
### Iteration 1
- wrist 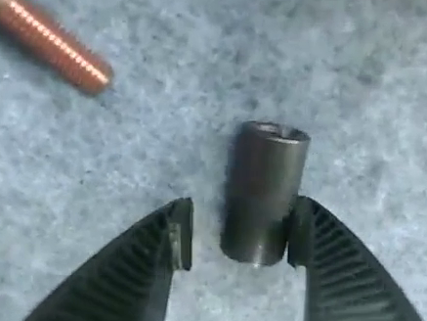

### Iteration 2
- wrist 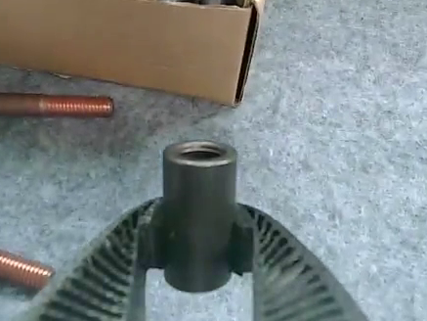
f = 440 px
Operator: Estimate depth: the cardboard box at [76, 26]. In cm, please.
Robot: 16.6 cm
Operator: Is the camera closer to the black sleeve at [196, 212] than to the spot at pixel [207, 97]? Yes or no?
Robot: yes
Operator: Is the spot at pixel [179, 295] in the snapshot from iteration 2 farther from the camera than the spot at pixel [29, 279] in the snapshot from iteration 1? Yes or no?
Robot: yes
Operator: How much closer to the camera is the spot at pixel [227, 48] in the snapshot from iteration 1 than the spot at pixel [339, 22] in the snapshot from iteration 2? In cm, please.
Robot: 11.8 cm
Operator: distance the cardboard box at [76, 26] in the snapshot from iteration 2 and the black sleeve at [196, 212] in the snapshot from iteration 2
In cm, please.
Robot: 9.7 cm
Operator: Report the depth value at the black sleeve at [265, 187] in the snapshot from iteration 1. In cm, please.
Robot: 10.7 cm
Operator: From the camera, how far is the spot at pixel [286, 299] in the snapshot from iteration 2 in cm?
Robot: 9.0 cm
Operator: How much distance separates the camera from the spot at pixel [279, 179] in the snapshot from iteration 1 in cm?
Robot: 10.6 cm
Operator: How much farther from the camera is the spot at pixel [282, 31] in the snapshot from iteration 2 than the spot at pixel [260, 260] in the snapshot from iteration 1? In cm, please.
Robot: 10.9 cm
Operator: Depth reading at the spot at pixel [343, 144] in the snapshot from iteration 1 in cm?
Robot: 11.9 cm
